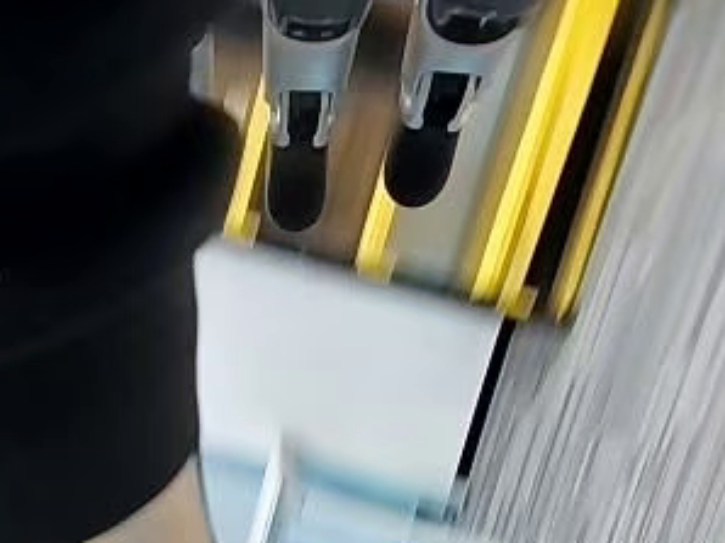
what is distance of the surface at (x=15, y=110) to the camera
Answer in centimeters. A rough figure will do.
5 centimeters

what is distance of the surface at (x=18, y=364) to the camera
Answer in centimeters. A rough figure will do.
6 centimeters

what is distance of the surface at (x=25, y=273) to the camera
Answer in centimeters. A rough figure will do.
6 centimeters

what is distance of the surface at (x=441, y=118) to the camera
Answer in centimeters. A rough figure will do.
16 centimeters

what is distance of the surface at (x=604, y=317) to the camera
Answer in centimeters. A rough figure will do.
183 centimeters

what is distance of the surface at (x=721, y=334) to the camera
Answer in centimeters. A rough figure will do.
134 centimeters

